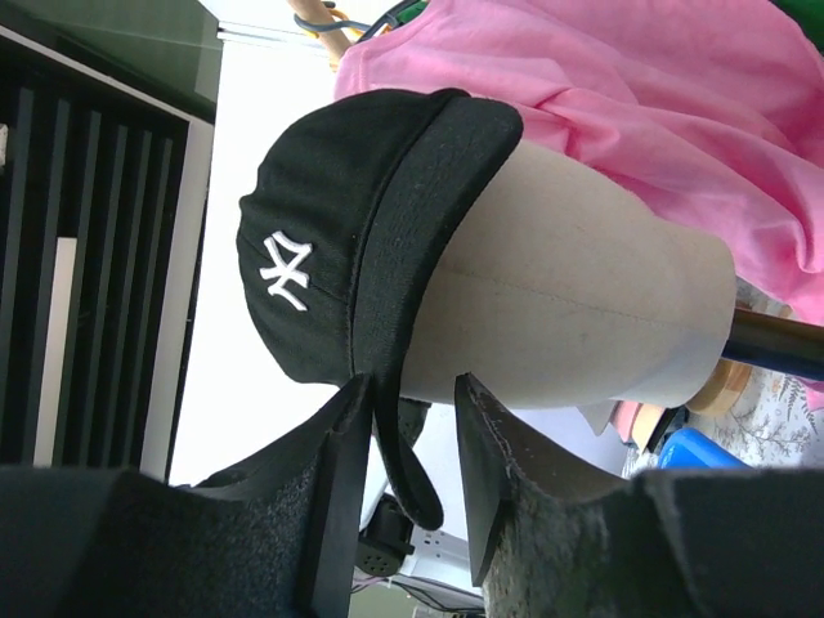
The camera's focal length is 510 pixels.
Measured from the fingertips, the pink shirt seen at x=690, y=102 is 17.5 in away.
